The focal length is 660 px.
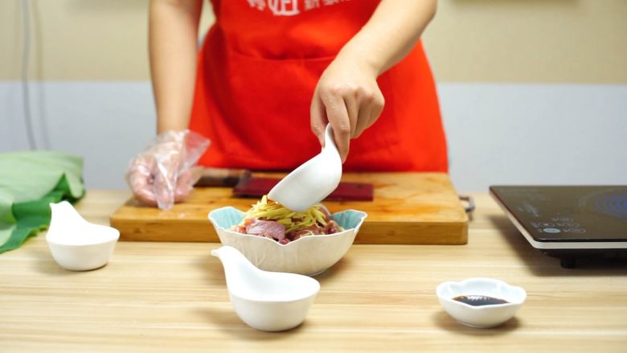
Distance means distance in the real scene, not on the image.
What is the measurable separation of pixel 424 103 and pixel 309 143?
1.01 ft

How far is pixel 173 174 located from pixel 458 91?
1646mm

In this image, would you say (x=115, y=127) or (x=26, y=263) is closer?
(x=26, y=263)

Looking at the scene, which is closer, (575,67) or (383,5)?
(383,5)

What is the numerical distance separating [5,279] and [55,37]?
1.97m

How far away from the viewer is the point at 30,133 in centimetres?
280

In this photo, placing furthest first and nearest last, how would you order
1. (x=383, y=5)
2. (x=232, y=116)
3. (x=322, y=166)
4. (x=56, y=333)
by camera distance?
(x=232, y=116) → (x=383, y=5) → (x=322, y=166) → (x=56, y=333)

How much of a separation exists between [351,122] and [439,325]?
1.19ft

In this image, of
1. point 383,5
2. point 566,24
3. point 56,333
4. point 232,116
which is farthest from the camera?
point 566,24

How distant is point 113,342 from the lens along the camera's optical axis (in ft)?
2.35

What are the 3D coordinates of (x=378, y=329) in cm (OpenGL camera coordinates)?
(7, -17, -74)

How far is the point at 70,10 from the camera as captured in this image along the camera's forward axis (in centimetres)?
262

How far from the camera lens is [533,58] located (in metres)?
2.62

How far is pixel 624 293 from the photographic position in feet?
2.79

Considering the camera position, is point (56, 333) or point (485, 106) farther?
point (485, 106)

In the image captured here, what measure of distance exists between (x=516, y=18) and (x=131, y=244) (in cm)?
195

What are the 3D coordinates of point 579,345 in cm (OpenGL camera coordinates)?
(28, -18, -70)

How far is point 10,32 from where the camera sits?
2.68 m

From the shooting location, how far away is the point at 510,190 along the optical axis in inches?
47.6

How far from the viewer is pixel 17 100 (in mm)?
2783

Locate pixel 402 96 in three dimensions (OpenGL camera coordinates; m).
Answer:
(0.20, 0.18, -1.52)

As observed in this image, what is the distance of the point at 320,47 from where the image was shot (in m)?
1.41

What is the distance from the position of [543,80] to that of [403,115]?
1.35m
